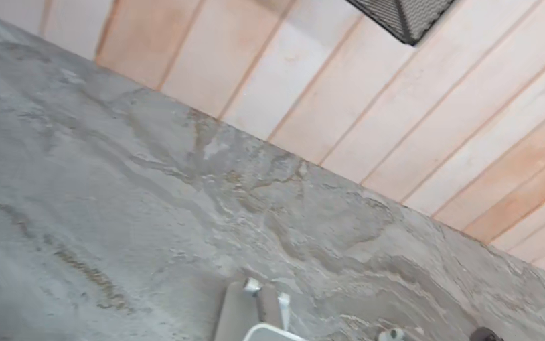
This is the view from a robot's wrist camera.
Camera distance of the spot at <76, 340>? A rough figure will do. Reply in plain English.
Seen from the camera, the spot at <76, 340> lies at a depth of 0.34 metres.
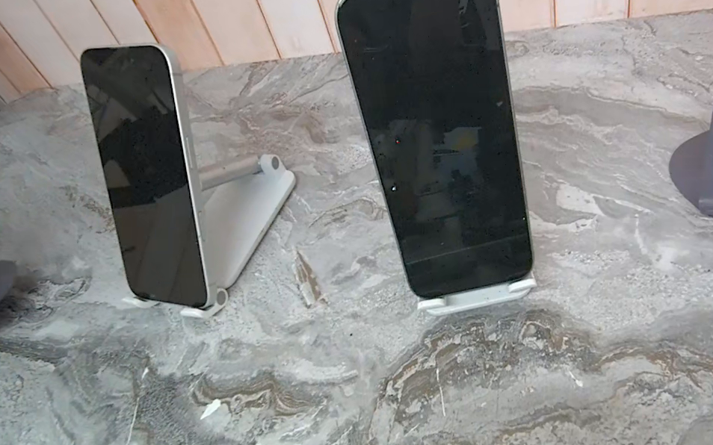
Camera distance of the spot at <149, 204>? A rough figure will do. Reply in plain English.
Seen from the camera, the spot at <149, 204> lies at a depth of 0.35 metres.
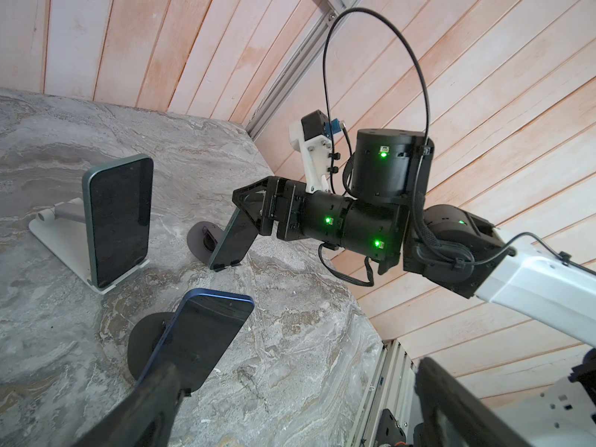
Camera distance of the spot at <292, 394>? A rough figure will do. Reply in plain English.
Seen from the camera, the spot at <292, 394> lies at a depth of 0.40 metres.
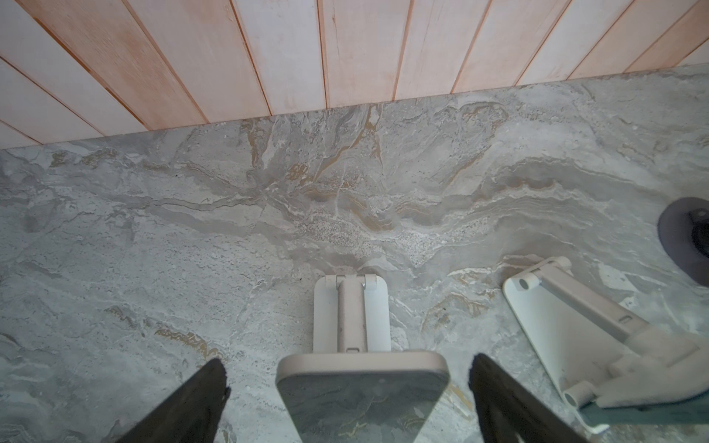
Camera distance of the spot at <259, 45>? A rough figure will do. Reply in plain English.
Seen from the camera, the spot at <259, 45> lies at a depth of 0.22 metres.
